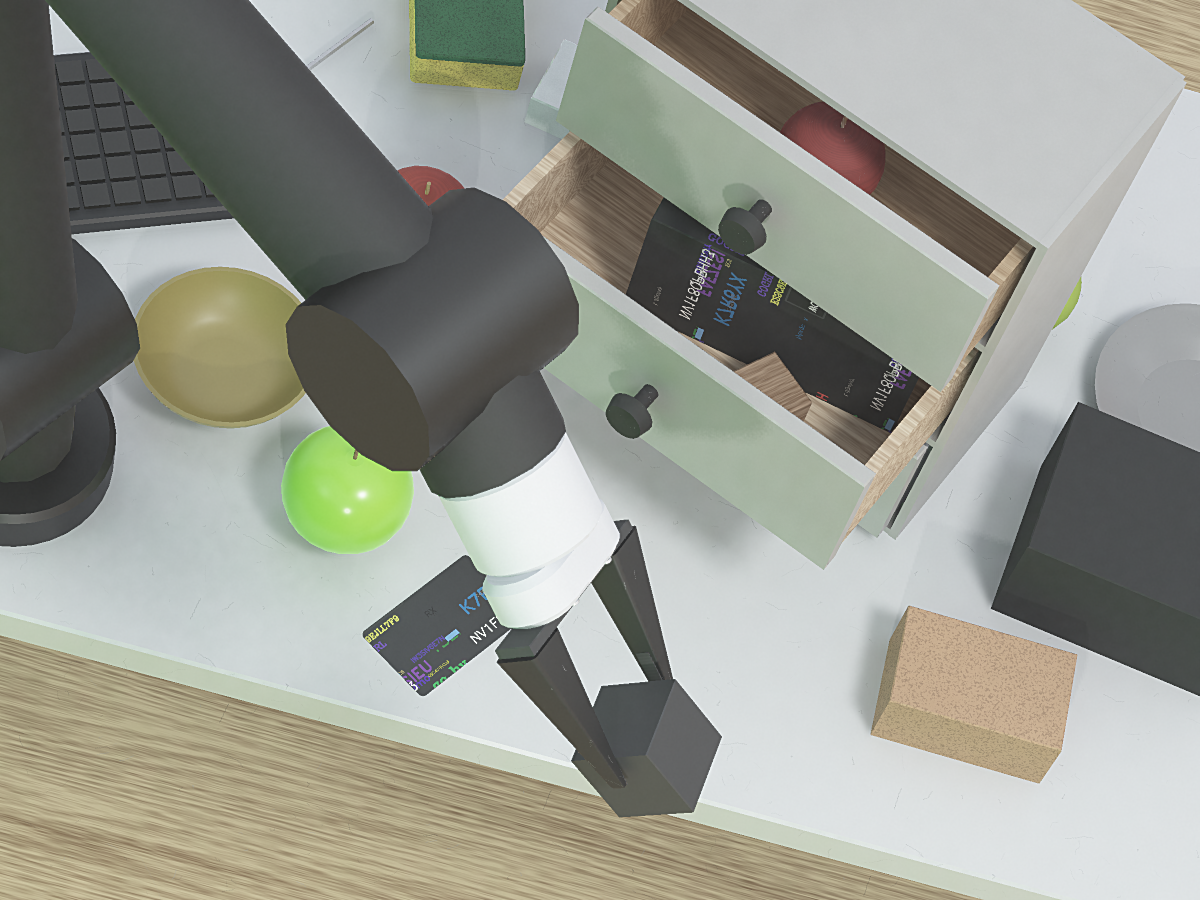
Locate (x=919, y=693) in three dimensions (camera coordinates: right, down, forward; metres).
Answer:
(0.187, 0.142, 1.965)

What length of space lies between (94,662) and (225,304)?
37.73 inches

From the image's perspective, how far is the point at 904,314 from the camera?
184.0 cm

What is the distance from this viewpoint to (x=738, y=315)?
1.945 meters

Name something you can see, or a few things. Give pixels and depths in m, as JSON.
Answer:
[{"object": "bowl", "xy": [219, 347], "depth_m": 2.049}, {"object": "block", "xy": [653, 748], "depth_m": 1.601}]

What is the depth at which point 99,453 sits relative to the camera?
1.960 meters

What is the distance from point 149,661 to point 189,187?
1.044 feet

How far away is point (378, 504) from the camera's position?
6.385 feet

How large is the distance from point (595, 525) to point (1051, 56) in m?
0.469

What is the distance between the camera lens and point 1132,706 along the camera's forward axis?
6.697ft

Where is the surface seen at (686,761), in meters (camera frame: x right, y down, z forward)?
(0.042, 0.150, 1.622)

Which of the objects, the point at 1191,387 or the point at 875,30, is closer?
the point at 875,30

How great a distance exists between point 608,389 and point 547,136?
30.7 centimetres

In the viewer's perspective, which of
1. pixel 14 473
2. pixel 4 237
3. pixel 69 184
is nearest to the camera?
pixel 4 237

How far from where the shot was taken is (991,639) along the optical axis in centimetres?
199.3

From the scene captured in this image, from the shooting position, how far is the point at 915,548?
6.794ft

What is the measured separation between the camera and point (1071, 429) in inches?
80.32

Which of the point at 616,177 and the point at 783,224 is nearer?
the point at 783,224
